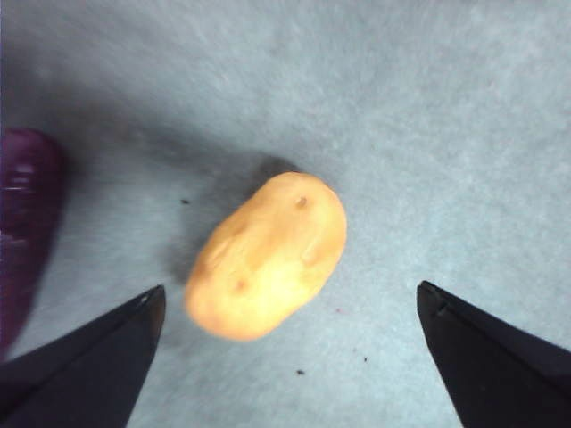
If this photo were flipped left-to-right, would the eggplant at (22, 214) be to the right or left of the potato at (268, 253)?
right

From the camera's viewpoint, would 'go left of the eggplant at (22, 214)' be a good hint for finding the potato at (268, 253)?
no

